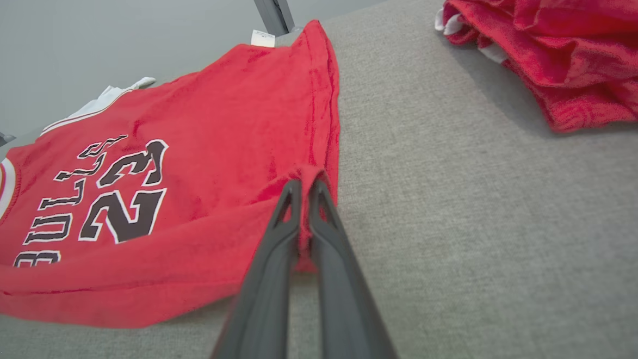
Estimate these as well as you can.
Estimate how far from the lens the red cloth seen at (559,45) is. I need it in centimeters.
12.0 centimeters.
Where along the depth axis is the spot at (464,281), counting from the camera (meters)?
0.121 meters.
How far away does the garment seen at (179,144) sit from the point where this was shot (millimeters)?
219 millimeters.
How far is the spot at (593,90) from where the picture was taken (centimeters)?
12.9 centimeters.
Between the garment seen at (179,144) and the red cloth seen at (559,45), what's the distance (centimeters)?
25.1 centimeters.
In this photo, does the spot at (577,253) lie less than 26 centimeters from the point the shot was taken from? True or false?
True.
